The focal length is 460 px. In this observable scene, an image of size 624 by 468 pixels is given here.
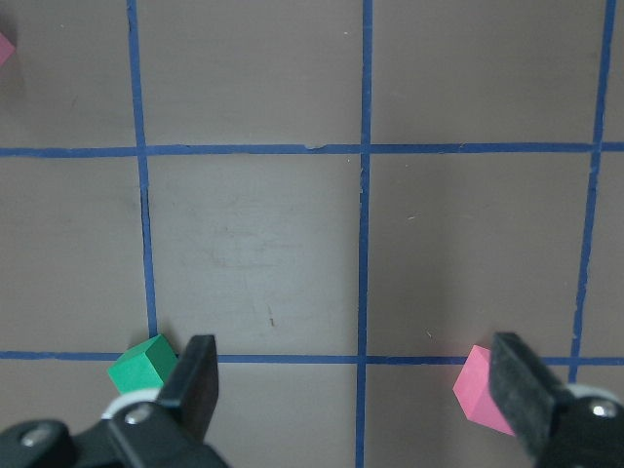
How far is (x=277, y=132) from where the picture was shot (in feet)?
1.57

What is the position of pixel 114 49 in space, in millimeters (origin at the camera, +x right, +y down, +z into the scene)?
(-211, -188, 468)

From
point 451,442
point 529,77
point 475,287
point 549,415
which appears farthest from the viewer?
point 451,442

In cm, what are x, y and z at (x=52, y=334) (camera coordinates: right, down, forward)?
(-30.9, 11.8, 52.5)

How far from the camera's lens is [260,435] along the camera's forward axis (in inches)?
21.24

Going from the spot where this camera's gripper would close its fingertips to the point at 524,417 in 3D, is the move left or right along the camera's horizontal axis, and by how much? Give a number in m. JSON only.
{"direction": "right", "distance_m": 0.042}

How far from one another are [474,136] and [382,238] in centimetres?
14.2

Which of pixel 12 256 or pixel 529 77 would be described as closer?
pixel 529 77

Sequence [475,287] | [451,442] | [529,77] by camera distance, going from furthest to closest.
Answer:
[451,442] → [475,287] → [529,77]

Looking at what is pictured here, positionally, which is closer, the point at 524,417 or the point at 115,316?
the point at 524,417

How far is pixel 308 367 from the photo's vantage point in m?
0.52

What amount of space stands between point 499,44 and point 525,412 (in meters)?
0.43

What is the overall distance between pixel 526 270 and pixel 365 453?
0.28m

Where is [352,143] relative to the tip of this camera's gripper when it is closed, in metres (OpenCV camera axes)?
(0.022, -0.131, 0.318)

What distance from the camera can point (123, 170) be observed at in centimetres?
48.9

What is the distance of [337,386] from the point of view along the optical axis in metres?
0.53

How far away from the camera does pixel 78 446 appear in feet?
0.32

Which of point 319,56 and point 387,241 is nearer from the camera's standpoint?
point 319,56

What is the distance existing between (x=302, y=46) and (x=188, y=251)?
24.8 centimetres

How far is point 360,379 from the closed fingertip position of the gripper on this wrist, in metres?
0.39

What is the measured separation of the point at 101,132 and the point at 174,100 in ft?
0.28

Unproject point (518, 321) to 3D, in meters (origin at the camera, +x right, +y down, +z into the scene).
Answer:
(0.220, 0.099, 0.505)

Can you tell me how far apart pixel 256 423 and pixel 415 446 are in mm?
189

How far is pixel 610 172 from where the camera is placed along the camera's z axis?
0.47m

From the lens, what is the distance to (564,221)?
48.5 centimetres

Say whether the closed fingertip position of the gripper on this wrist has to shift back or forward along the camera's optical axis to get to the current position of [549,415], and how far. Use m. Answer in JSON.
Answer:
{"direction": "back", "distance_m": 0.052}

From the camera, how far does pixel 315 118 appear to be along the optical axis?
0.47m
